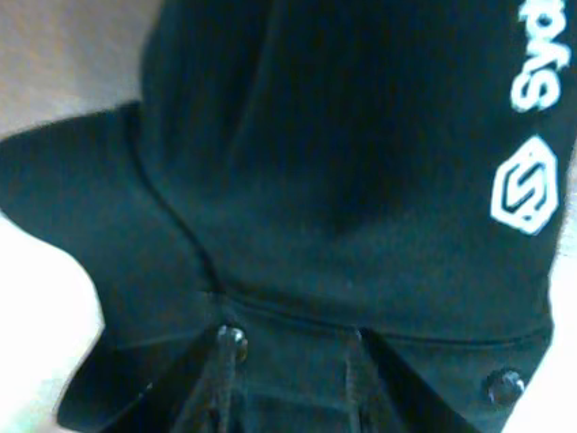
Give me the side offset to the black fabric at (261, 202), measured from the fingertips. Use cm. Looks like 1.0cm left.
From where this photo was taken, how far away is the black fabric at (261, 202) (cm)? Its depth is about 17.5cm.
